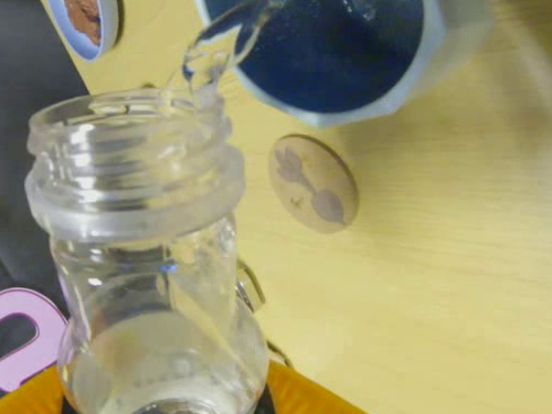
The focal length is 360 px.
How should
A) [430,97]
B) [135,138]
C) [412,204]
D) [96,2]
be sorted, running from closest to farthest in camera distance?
[135,138], [430,97], [412,204], [96,2]

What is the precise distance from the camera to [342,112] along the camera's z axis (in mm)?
92

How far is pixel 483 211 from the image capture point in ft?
0.618

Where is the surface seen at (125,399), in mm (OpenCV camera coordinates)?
(-38, 61, 80)

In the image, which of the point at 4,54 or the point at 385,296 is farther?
the point at 4,54

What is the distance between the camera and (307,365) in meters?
0.394

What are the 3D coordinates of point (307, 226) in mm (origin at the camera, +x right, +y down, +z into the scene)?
(26, 18, 298)

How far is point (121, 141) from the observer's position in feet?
0.196

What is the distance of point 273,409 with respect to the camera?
0.097 metres

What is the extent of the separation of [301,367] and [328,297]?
15.4cm

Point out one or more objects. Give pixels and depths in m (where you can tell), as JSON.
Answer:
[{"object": "pale wooden table", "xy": [509, 248]}, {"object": "clear plastic bottle", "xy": [150, 280]}, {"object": "round wooden coaster", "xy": [312, 182], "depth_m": 0.270}, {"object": "blue-rimmed disc", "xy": [82, 0], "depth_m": 0.328}, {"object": "thin clear stream", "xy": [233, 29]}]

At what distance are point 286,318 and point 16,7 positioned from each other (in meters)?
0.867

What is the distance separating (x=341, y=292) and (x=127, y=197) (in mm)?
269

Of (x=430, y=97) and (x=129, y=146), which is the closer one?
(x=129, y=146)

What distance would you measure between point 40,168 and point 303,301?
31.8cm

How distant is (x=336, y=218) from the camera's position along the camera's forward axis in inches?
10.65

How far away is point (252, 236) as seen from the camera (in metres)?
0.361

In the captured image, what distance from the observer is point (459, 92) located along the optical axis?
16.6 cm
